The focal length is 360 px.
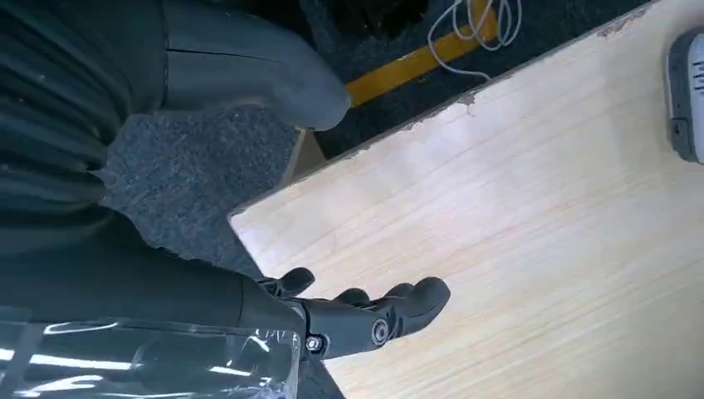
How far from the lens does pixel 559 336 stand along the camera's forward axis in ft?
0.731

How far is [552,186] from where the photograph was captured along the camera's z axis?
0.596 feet

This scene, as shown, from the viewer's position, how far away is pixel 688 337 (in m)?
0.228

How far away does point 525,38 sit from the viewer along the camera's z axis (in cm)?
76.5

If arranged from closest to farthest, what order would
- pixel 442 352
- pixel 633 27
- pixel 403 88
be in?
pixel 633 27 → pixel 442 352 → pixel 403 88

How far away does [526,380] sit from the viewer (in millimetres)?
237

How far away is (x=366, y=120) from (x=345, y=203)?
0.684 meters

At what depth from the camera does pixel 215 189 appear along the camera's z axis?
97.1cm

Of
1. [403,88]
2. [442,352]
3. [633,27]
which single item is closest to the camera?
[633,27]

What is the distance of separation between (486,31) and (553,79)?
2.264ft

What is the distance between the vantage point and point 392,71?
0.793m

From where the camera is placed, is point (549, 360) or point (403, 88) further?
point (403, 88)

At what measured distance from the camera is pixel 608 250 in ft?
0.652

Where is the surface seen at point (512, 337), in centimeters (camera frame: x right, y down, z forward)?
(9.9, 8.4, 22.1)

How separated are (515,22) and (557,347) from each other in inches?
28.66

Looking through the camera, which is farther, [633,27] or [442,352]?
[442,352]

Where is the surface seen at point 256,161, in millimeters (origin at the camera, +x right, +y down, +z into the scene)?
(-255, -107, 948)

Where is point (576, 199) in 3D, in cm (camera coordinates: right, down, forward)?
(11.6, -0.2, 18.5)

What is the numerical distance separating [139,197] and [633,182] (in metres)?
1.068

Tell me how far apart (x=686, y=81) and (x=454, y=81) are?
690mm

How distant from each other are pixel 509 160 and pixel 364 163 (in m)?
0.071

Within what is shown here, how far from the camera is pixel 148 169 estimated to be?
0.940 metres
